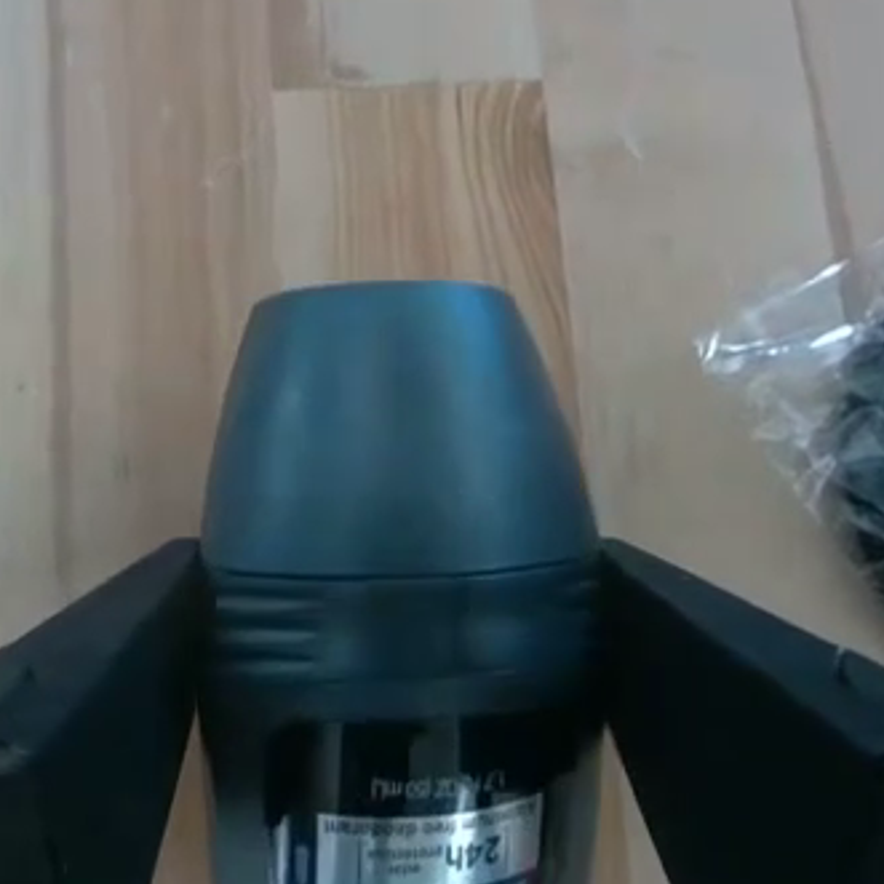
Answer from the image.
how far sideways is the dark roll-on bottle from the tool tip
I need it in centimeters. 0.3 cm to the left
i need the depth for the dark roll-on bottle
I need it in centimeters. 8.4 cm
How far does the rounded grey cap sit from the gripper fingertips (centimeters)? 2.8 cm
